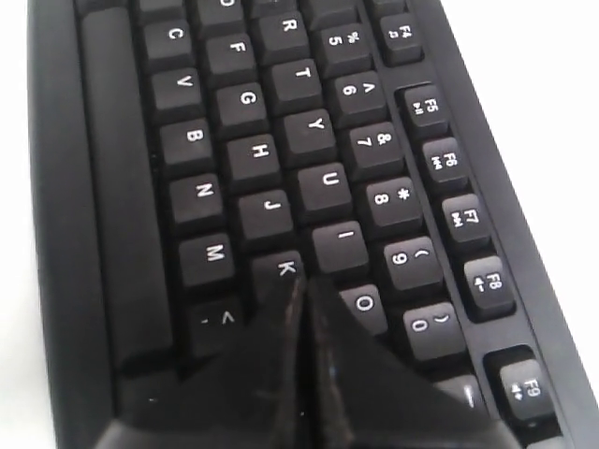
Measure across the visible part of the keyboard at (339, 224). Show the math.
Actual size ~ 14.6 cm
Opposite edges: (36, 224), (525, 224)
Apparent size = 525 - 36 = 489 px
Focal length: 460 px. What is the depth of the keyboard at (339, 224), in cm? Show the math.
Depth = focal length * actual size / apparent size = 460 * 14.6 / 489 = 13.7 cm
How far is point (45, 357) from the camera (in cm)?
13.7
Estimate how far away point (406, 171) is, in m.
0.142
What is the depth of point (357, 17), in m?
0.158
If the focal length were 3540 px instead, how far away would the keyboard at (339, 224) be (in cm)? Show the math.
Depth = focal length * actual size / apparent size = 3540 * 14.6 / 489 = 105.7 cm
